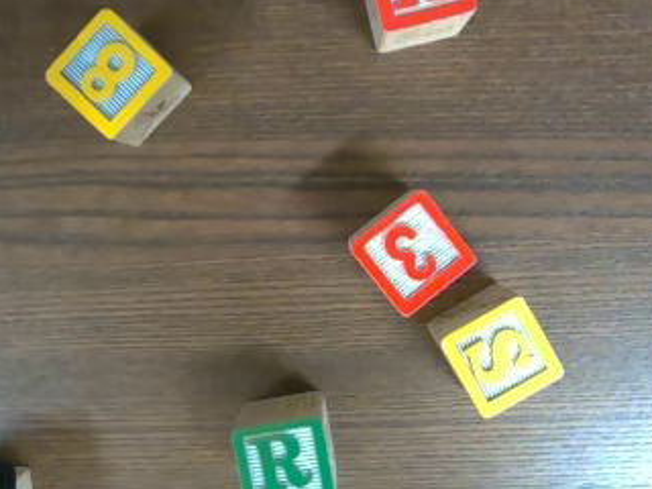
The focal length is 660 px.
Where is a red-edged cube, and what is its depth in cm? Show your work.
Location: (414, 255)
Opposite edges: (381, 212), (440, 288)
Apparent size = sqrt((440 - 381)^2 + (288 - 212)^2) = 96 px
True size: about 3.1 cm
Distance from the camera = focal length * true size / apparent size = 660 * 3.1 / 96 = 21.3 cm
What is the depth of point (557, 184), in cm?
23.9
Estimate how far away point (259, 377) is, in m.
0.246
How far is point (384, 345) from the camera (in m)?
0.244
